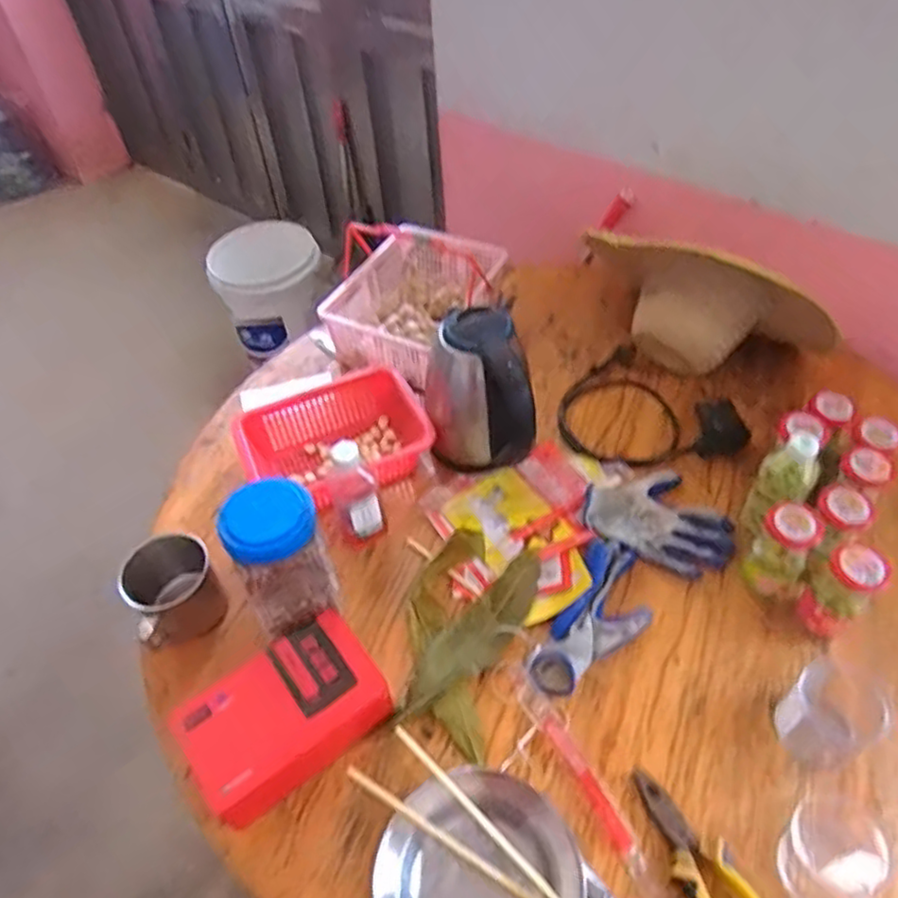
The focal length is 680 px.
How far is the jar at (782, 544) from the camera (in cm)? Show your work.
Edges: (805, 503), (758, 594)
Actual size ≈ 12.1 cm
Size in the image = √((805 − 758)² + (594 − 503)²) = 102 px
Distance from the camera = focal length × actual size ÷ size in the image = 680 × 12.1 ÷ 102 = 80.7 cm
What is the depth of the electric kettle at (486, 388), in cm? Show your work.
Edges: (462, 307), (491, 469)
Actual size ≈ 22.4 cm
Size in the image = √((491 − 462)² + (469 − 307)²) = 165 px
Distance from the camera = focal length × actual size ÷ size in the image = 680 × 22.4 ÷ 165 = 92.3 cm
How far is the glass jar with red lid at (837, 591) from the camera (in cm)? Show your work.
Edges: (875, 550), (804, 627)
Actual size ≈ 11.9 cm
Size in the image = √((875 − 804)² + (627 − 550)²) = 105 px
Distance from the camera = focal length × actual size ÷ size in the image = 680 × 11.9 ÷ 105 = 77.1 cm
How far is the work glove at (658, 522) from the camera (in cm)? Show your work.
Edges: (590, 486), (729, 561)
Actual size ≈ 21.1 cm
Size in the image = √((729 − 590)² + (561 − 486)²) = 158 px
Distance from the camera = focal length × actual size ÷ size in the image = 680 × 21.1 ÷ 158 = 90.8 cm
